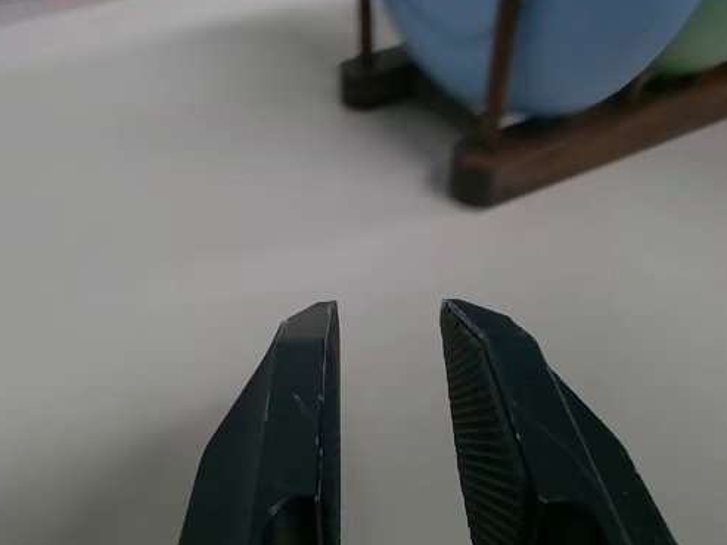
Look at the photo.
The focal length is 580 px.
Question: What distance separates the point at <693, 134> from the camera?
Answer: 10.6 inches

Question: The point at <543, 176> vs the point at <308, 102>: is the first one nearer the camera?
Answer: yes

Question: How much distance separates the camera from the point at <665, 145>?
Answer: 10.4 inches

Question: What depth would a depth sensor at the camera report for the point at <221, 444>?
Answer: 2.6 inches

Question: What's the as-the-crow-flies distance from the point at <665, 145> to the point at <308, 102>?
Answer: 6.6 inches

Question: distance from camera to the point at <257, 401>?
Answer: 2.7 inches

